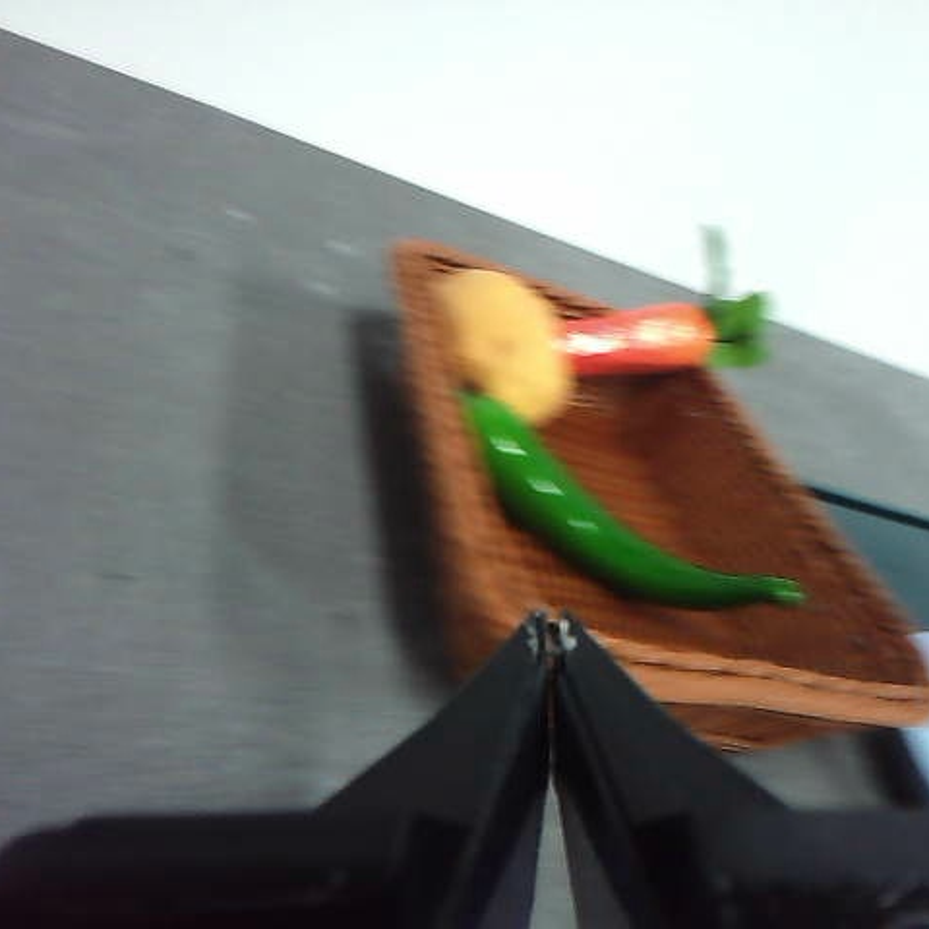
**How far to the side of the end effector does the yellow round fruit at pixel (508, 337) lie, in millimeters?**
left 19 millimeters

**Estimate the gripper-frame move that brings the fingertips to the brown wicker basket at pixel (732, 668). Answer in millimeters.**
right 53 millimeters, down 73 millimeters, forward 103 millimeters

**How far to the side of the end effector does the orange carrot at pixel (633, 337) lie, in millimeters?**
right 44 millimeters

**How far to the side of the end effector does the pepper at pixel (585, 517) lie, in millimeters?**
right 14 millimeters

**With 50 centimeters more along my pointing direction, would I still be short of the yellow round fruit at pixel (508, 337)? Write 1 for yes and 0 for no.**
0

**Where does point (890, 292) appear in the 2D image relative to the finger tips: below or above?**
above

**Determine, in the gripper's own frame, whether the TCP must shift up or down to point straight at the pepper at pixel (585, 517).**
down

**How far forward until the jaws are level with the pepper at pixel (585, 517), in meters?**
0.208 meters

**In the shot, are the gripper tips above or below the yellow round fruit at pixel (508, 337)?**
below

